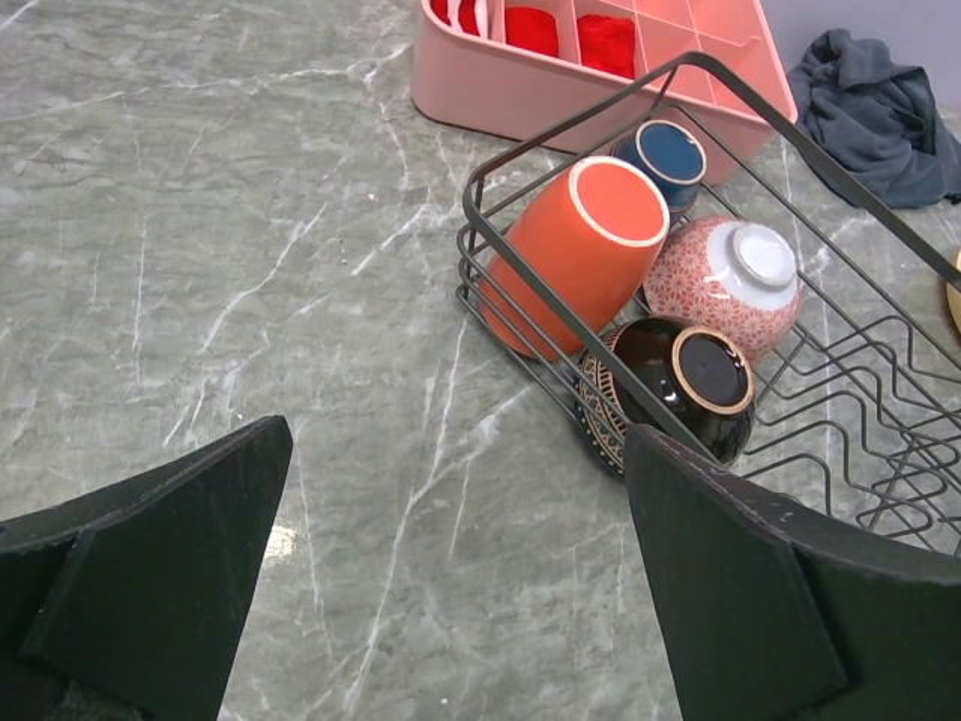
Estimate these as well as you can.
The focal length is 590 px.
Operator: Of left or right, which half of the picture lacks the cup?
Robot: Left
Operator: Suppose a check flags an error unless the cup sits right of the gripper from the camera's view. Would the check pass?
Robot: Yes
